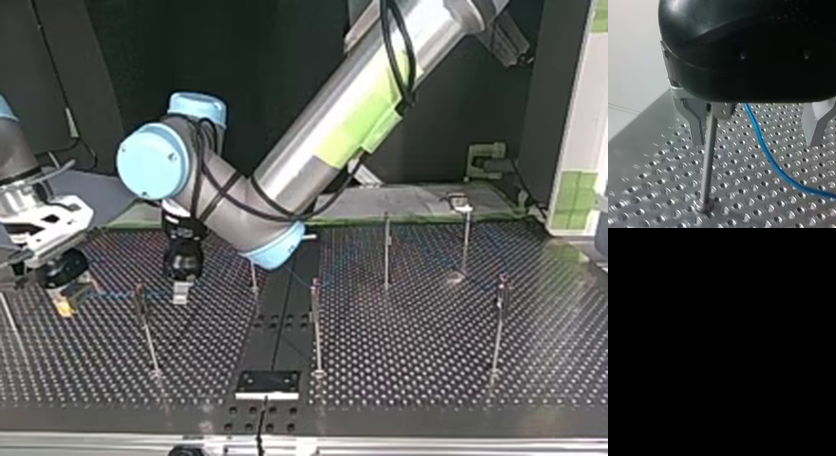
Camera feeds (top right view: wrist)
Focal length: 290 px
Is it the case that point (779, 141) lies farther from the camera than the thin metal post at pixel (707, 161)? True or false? True.
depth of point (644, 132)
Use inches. Looks like 14 in.
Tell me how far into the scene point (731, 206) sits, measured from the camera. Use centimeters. 27 cm or so.
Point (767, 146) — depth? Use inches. It's 14 in away.
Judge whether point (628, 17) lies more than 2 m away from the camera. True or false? False.
